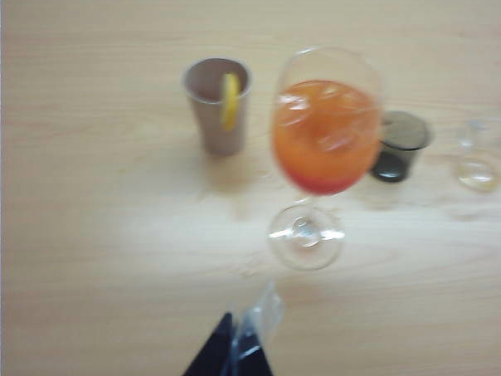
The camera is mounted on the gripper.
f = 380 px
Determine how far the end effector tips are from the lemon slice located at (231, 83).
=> 28.0 centimeters
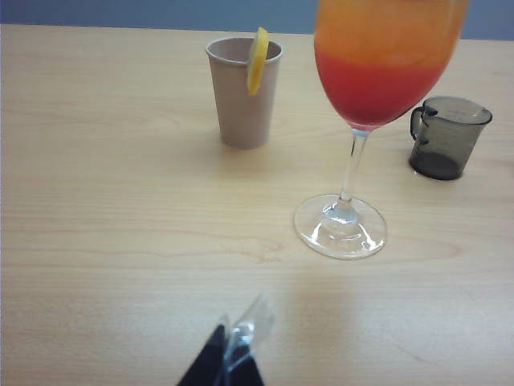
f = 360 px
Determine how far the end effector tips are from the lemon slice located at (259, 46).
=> 24.7 centimeters
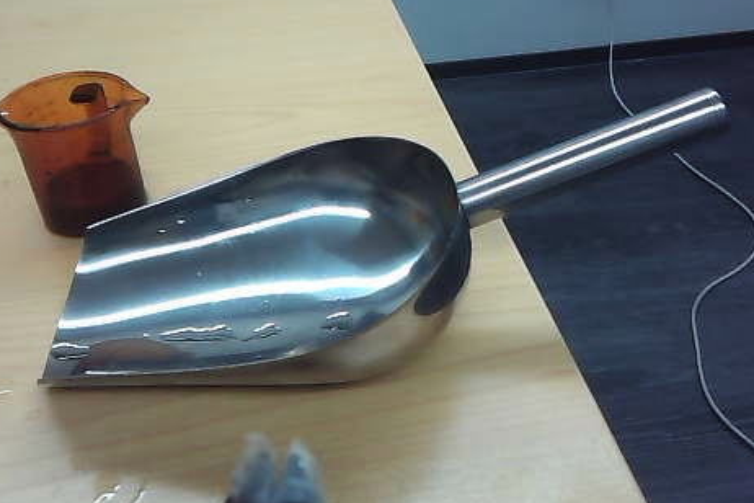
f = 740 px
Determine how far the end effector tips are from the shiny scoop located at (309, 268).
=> 20.2 centimeters
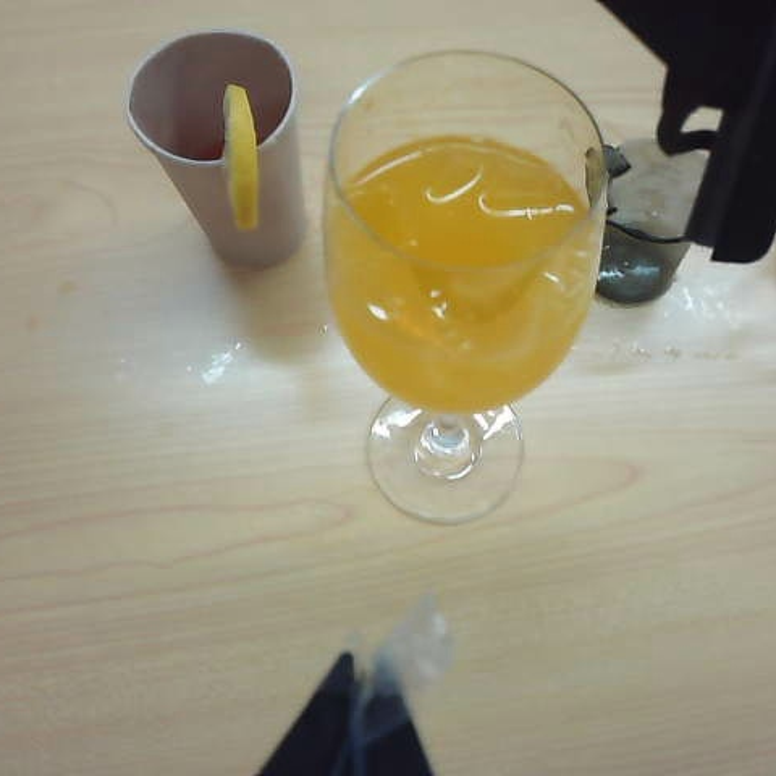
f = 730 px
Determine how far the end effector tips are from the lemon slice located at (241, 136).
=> 23.0 centimeters
